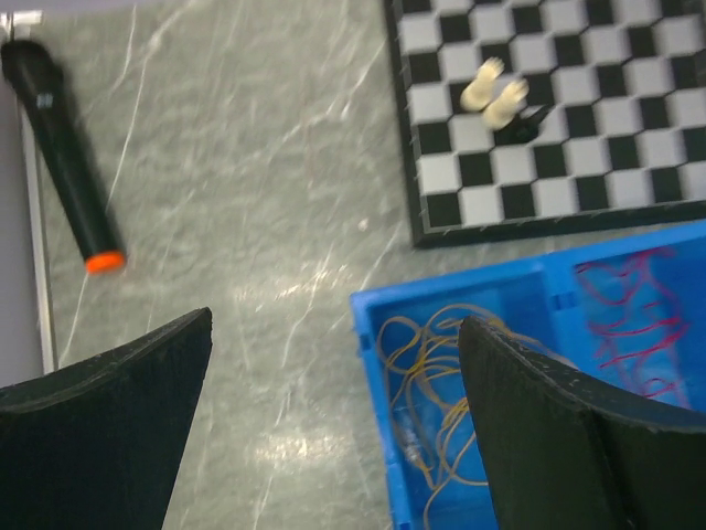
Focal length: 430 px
Compute the depth of the orange cap at 106,262 in camera coordinates.
A. 16.1 inches B. 24.5 inches
A.
Looking at the gripper, is the orange cap at 106,262 off to its left or its right?
A. right B. left
B.
How far away does the chessboard at 616,159 sit from the point where this was shot?
A. 9.7 inches B. 44.8 inches C. 16.1 inches D. 26.9 inches
C.
How far forward is the blue bin at 616,306, measured from the fingertips along where the gripper points?
A. 6.2 inches B. 25.9 inches C. 12.7 inches
A.
Does the chessboard at 616,159 lie on the left-hand or right-hand side of the gripper?
A. right B. left
A.
